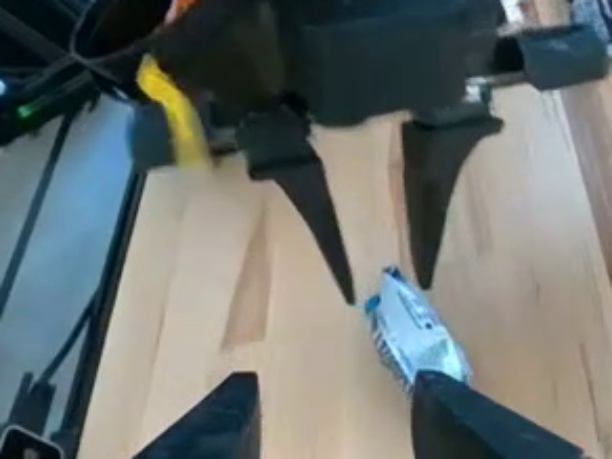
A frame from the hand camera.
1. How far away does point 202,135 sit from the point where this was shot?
I'd estimate 25.8 cm.
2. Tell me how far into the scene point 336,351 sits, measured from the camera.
Roughly 35.7 cm.
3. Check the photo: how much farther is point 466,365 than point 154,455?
My estimate is 23.5 cm.
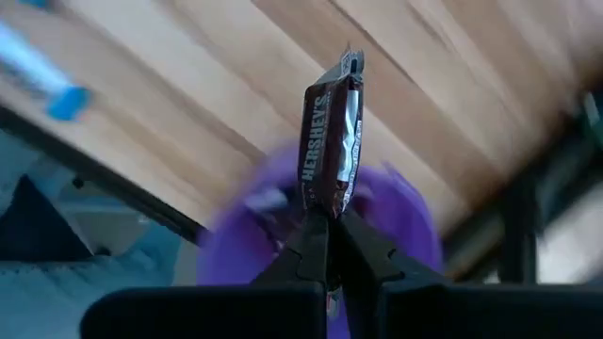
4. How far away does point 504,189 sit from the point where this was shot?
I'd estimate 32.9 cm.
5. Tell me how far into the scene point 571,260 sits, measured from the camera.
Roughly 36.2 cm.
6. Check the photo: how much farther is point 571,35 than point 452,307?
My estimate is 23.3 cm.
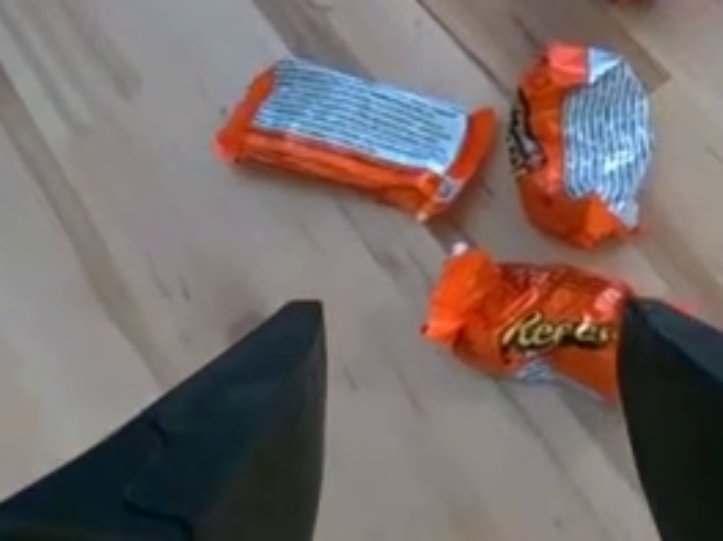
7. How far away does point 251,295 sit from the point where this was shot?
I'd estimate 28.4 cm.
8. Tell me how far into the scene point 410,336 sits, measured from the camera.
Roughly 26.8 cm.
